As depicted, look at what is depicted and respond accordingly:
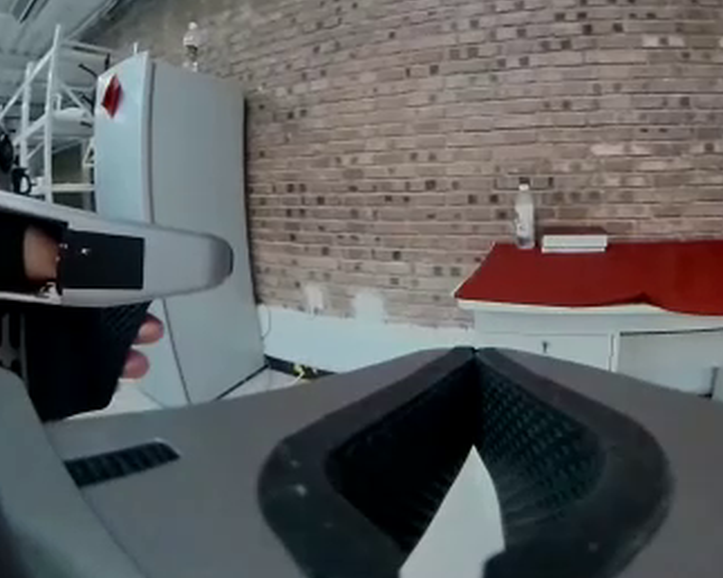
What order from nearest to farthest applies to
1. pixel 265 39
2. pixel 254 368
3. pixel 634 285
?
pixel 634 285
pixel 265 39
pixel 254 368

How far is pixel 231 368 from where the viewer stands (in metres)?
1.837

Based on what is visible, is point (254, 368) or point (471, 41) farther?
point (254, 368)

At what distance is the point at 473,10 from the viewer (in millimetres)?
960

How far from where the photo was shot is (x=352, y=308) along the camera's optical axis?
1676 mm

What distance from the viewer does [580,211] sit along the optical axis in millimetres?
1024

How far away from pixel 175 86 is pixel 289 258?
0.948 m

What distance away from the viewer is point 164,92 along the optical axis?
1.246m

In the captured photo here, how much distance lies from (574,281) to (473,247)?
1.953ft

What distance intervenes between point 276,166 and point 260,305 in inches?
29.86

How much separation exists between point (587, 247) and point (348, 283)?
3.485ft

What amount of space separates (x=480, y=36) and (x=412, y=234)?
85.3 centimetres

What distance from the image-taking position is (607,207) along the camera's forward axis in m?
0.968

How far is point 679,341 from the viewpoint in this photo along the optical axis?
0.873m

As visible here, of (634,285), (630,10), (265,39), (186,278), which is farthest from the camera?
(265,39)

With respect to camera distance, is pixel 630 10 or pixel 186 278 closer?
pixel 186 278

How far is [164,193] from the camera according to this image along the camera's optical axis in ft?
4.512

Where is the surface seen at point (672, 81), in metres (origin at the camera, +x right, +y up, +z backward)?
(1.057, 0.676, -0.687)

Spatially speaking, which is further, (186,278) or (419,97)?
(419,97)

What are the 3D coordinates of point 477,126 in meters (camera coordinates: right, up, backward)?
(0.419, 0.603, -1.113)

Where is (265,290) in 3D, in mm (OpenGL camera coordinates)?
(-522, -15, -1945)

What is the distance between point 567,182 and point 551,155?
0.117 m

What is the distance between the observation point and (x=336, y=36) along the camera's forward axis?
1292mm
